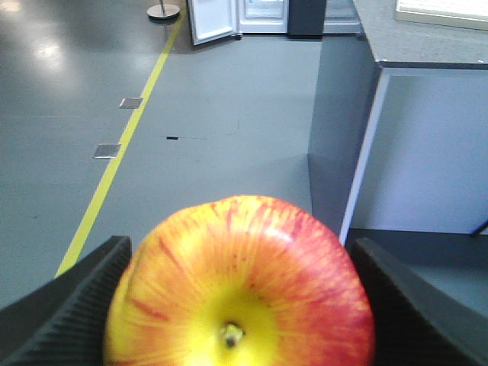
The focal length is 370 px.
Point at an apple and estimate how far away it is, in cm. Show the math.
Location: (239, 281)
Endpoints: (120, 280), (359, 280)
Span in pixels = 359 − 120 = 239 px
Real span ≈ 5.9 cm
Distance = focal length × real span / span in pixels = 370 × 5.9 / 239 = 9.1 cm
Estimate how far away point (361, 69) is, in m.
0.860
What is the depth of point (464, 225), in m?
1.507
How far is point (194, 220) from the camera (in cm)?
9.6
